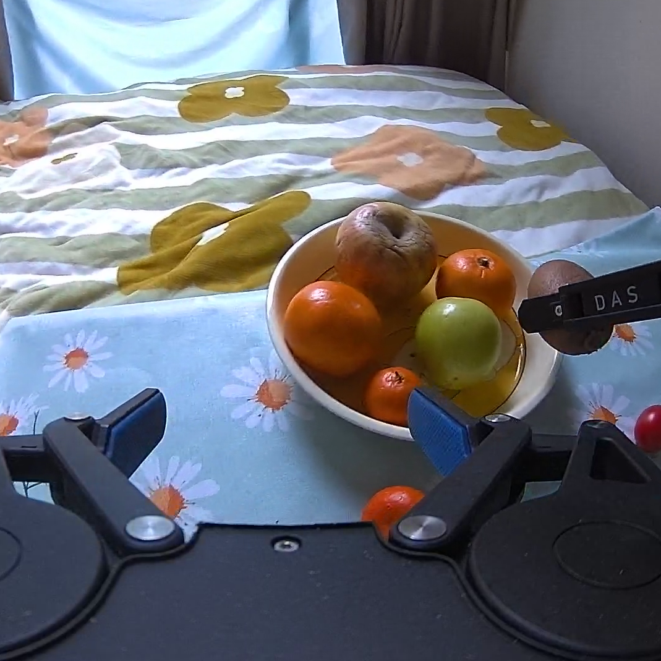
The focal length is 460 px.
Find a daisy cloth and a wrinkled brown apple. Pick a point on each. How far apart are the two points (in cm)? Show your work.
Daisy cloth: at (208, 332), depth ~ 31.9 cm
Wrinkled brown apple: at (385, 247), depth ~ 28.0 cm
Gap in the image plane ~ 12.9 cm
Depth gap = 31.9 - 28.0 = 3.9 cm
Distance = sqrt(gap in the image plane**2 + depth gap**2) = sqrt(12.9**2 + 3.9**2) = 13.5 cm
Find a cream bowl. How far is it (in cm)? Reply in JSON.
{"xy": [538, 385], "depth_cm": 24.0}
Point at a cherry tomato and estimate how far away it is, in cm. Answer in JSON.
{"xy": [654, 426], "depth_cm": 21.8}
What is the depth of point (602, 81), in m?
0.869
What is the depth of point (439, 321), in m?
0.250
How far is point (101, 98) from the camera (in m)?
1.048
